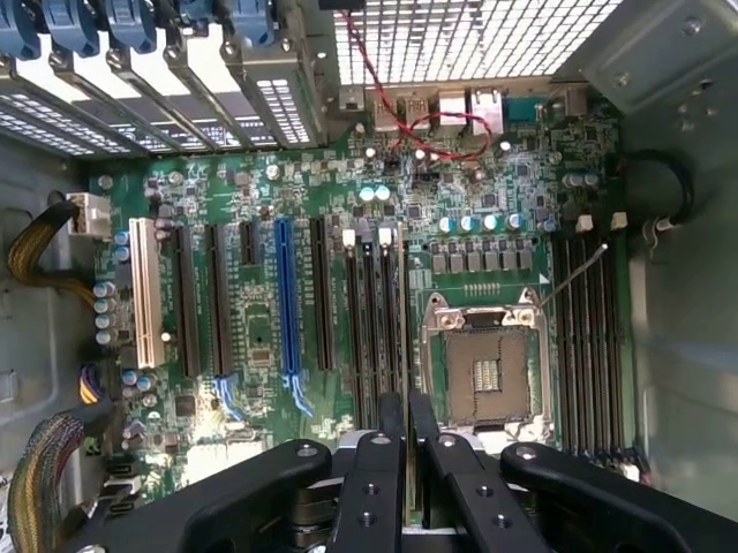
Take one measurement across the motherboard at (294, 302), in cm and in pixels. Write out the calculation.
Real span ≈ 32.1 cm
Edge pixels: (96, 321), (625, 271)
Span in the image = √((625 − 96)² + (321 − 271)²) = 531 px
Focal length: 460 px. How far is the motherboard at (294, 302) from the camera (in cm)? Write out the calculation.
Distance = focal length × real span / span in the image = 460 × 32.1 / 531 = 27.8 cm
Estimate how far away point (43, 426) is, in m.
0.199
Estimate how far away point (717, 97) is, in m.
0.197
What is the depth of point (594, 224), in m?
0.267
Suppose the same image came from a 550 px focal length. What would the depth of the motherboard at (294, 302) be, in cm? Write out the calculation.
Distance = focal length × real span / span in the image = 550 × 32.1 / 531 = 33.2 cm
